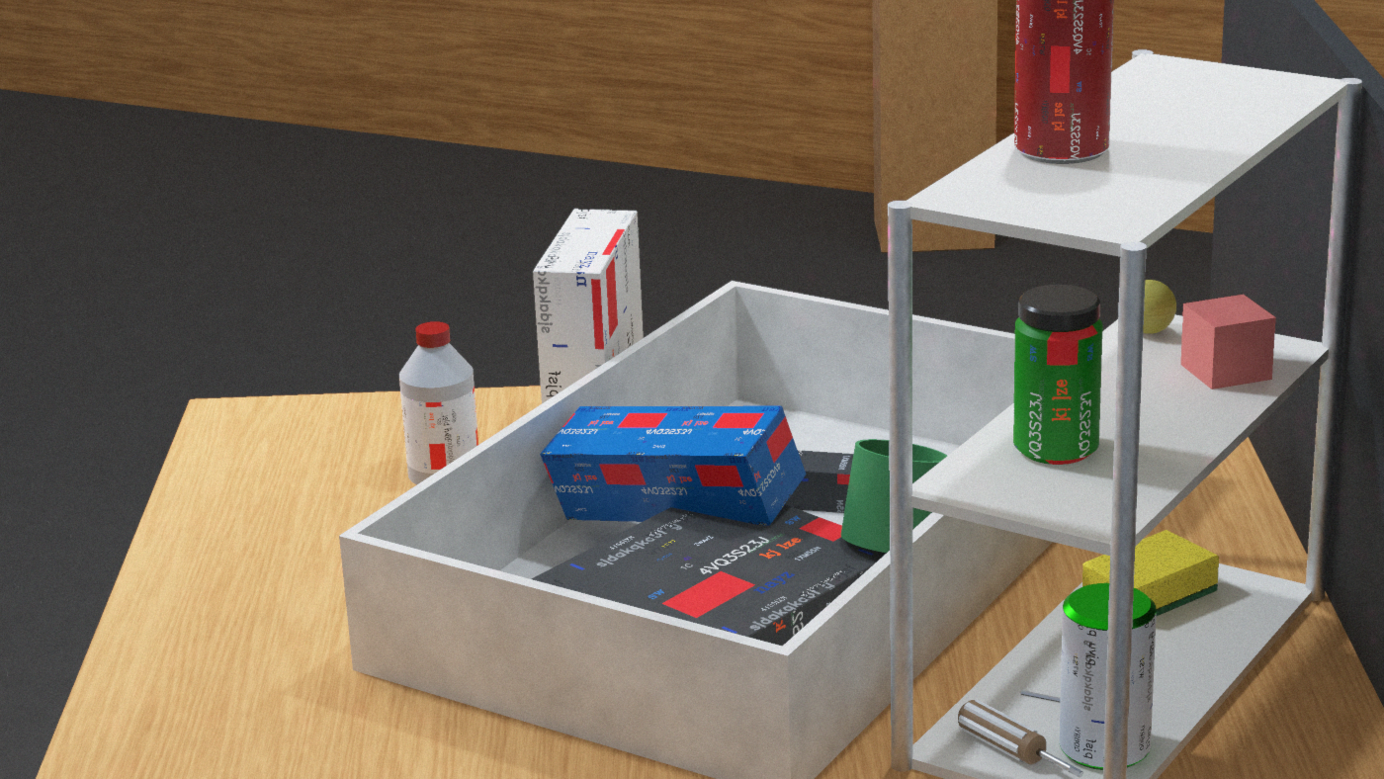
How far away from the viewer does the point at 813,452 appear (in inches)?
89.96

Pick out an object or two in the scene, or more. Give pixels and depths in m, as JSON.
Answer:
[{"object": "sponge", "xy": [1165, 570], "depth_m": 2.060}, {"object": "jar", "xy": [1058, 374], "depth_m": 1.795}]

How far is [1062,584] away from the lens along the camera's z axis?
2132 mm

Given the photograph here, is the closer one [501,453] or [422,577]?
[422,577]

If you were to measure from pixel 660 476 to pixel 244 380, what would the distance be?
273.3cm

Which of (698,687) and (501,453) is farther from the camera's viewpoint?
(501,453)

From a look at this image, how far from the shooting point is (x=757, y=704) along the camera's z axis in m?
1.832

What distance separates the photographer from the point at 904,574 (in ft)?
5.951

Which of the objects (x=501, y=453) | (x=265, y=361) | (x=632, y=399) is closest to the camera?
(x=501, y=453)

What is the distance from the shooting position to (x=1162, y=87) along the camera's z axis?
1924 millimetres

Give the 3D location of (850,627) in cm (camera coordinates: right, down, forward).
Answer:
(11.6, 17.4, 188.2)

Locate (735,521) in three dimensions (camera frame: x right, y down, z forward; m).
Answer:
(0.036, 0.109, 2.118)

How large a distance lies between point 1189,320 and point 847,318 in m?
0.495

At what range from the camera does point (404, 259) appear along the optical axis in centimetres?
528.7

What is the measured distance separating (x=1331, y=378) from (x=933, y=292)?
3012 mm

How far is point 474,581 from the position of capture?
1.937m

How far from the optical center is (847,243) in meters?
5.278

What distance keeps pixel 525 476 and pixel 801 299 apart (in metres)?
0.366
